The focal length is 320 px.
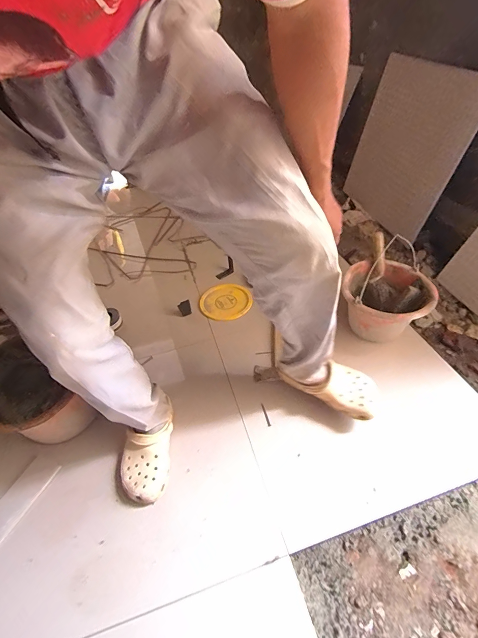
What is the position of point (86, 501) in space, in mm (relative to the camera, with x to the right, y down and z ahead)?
(-334, 399, 690)

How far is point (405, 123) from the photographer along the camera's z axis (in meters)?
1.27

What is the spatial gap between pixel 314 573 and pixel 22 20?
0.82 metres

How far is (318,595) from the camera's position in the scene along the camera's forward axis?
576 mm

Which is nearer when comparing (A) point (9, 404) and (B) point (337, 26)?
(B) point (337, 26)

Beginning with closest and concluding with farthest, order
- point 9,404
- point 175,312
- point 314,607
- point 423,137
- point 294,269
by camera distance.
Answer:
1. point 294,269
2. point 314,607
3. point 9,404
4. point 175,312
5. point 423,137

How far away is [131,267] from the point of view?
128.0 centimetres

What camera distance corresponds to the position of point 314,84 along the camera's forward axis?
1.121 feet

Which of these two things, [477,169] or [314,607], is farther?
[477,169]

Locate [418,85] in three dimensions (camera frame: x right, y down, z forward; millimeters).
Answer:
(673, -873, 1183)

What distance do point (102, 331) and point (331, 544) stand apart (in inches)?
23.65

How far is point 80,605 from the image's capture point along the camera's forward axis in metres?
0.55

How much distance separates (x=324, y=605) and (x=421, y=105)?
5.104 ft

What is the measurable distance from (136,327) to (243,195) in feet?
2.40

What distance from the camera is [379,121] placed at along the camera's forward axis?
135.1cm

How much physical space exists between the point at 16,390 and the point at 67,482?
0.24 m

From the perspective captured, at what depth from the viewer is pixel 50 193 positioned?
389 mm

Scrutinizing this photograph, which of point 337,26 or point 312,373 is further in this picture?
point 312,373

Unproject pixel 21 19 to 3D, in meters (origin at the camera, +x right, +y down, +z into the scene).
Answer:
(-0.125, -0.172, 0.181)

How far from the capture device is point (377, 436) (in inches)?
29.94

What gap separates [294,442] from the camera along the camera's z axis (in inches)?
29.63

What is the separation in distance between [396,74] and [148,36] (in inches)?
51.74

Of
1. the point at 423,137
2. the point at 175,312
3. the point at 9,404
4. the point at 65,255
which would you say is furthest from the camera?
the point at 423,137
